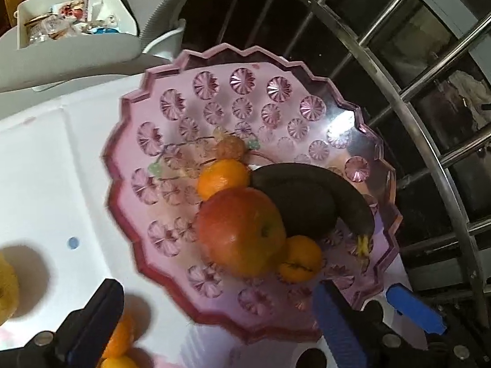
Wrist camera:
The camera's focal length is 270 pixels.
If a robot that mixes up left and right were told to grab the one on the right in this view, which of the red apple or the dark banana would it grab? the red apple
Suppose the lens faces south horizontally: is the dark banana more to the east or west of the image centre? west
